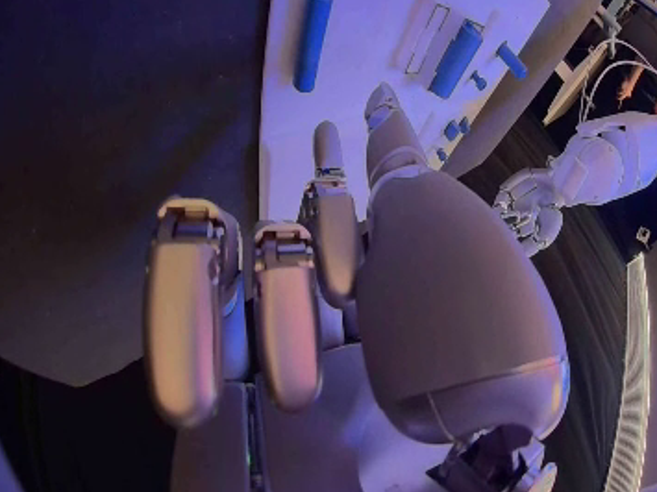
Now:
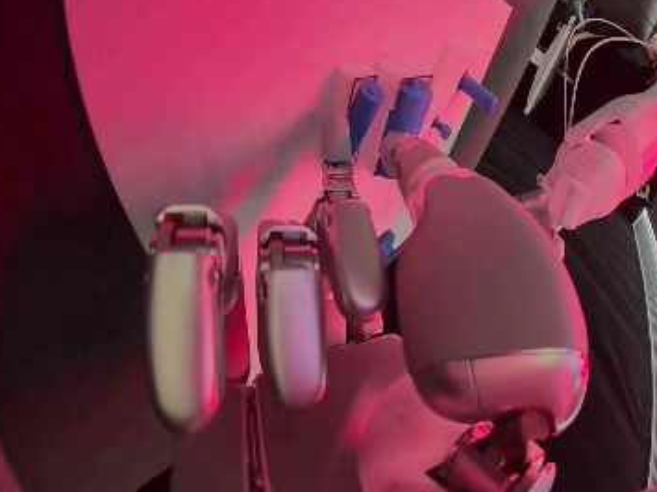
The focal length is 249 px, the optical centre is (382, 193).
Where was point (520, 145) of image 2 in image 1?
[533, 152]
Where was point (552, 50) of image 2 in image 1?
[579, 71]
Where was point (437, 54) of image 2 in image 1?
[489, 15]
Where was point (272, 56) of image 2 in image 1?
out of view
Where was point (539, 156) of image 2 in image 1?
hidden
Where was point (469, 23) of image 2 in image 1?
[515, 2]
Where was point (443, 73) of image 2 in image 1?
[490, 31]
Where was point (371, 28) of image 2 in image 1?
out of view
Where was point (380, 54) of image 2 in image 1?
out of view
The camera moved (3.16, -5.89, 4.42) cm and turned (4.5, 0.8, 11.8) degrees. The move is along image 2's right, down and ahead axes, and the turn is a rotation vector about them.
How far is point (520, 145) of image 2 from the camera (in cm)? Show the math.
Same point in image 1: (533, 152)
Lens distortion: too large to triangulate
Depth ≈ 177.6 cm
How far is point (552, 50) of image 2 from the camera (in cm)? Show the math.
Same point in image 1: (579, 71)
Lens distortion: too large to triangulate
Depth ≈ 126.0 cm
